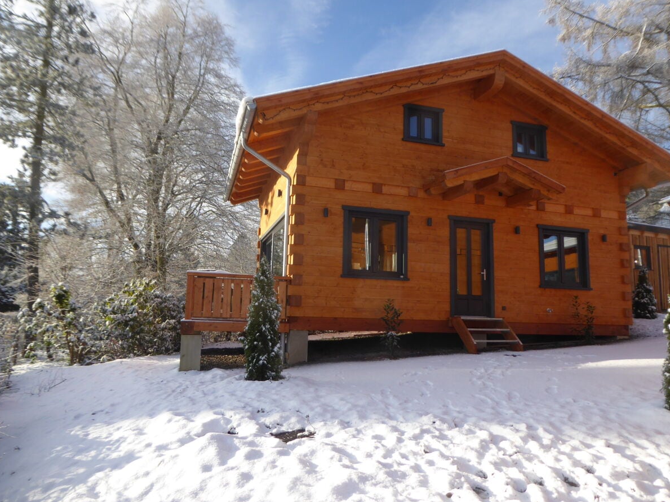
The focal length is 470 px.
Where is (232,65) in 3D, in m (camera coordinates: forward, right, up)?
(17.47, -3.82, 6.94)

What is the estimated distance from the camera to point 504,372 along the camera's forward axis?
662cm

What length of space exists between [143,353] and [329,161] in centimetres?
540

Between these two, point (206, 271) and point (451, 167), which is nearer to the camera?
point (206, 271)

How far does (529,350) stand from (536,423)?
4.70m

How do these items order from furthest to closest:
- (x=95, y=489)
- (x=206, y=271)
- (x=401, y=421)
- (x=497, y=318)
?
1. (x=497, y=318)
2. (x=206, y=271)
3. (x=401, y=421)
4. (x=95, y=489)

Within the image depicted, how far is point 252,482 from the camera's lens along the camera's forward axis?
3437 millimetres

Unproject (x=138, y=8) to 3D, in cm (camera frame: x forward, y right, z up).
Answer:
(1613, -677, 837)

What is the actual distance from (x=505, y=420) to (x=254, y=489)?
265cm

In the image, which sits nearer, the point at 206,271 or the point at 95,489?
the point at 95,489

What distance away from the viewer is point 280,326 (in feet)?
26.5

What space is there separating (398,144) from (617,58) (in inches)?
470

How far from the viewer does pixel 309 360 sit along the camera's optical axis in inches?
332

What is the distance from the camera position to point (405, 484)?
3.45 meters

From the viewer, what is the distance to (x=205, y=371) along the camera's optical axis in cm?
729

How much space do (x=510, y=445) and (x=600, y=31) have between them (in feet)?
56.8

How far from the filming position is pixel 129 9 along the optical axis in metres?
16.1

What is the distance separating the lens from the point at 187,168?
16.0 metres

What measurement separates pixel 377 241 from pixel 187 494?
6.22 meters

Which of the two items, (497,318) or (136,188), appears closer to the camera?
(497,318)

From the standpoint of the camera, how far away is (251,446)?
160 inches

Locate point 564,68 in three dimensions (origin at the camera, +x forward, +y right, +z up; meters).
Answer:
(17.26, 8.45, 6.70)

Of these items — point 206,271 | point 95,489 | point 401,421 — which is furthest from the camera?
point 206,271
